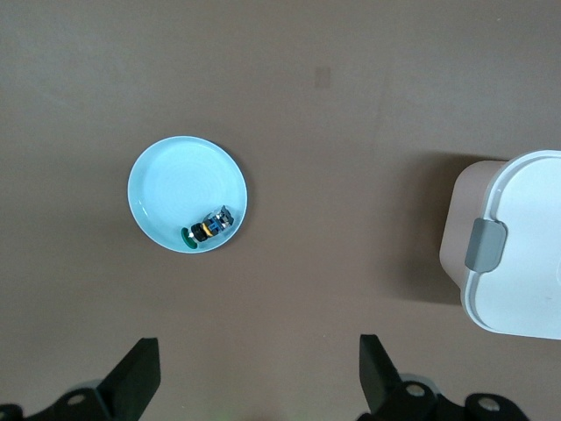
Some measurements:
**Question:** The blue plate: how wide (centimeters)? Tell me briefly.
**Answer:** 18.5 cm or so.

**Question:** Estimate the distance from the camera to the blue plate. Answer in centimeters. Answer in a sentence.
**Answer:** I'd estimate 53.8 cm.

